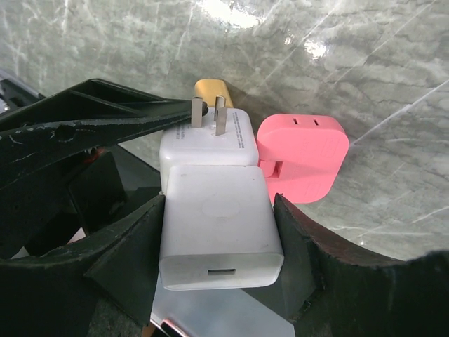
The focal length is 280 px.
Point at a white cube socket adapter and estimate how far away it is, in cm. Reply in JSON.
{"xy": [220, 243], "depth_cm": 11.6}
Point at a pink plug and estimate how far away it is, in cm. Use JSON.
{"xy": [303, 147], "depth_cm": 15.4}
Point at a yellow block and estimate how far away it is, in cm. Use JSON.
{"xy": [208, 88], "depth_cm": 21.6}
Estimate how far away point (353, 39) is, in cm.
16.7
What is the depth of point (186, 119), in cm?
16.7
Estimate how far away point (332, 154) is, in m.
0.155
